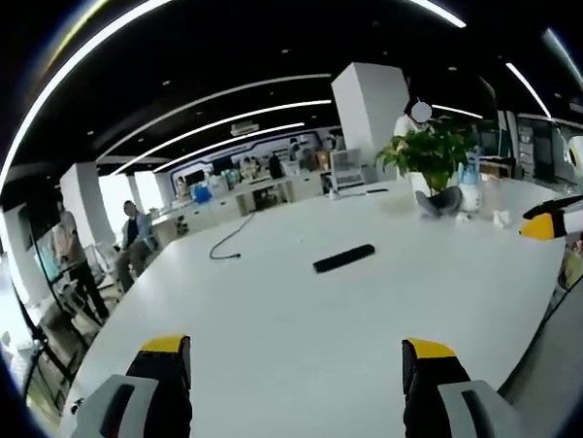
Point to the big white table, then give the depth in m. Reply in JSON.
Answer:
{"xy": [270, 308], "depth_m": 0.355}

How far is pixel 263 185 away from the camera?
314.3 cm

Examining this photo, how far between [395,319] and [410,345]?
21.3cm

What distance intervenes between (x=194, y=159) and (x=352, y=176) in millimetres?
4217

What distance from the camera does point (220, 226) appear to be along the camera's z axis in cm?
108.9

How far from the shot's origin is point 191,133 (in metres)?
4.157

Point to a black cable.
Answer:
[238, 255]

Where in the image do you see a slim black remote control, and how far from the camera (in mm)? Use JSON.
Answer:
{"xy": [342, 258], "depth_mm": 450}

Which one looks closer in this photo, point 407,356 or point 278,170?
point 407,356

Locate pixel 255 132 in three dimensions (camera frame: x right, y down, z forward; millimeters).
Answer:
(-929, -2232, 4905)

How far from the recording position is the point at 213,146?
4.857m

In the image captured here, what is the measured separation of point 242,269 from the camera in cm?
54.1

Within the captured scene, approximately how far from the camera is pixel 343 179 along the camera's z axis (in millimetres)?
2738

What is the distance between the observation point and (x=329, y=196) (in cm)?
112.2

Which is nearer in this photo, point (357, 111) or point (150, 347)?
point (150, 347)

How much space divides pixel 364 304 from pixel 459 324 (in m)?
0.165

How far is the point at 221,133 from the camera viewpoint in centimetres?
489.7

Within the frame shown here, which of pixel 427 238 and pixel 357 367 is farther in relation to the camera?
pixel 427 238

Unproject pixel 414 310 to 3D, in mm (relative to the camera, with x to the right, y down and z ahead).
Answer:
(190, 137, 252)

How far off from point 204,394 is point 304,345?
16.8 centimetres
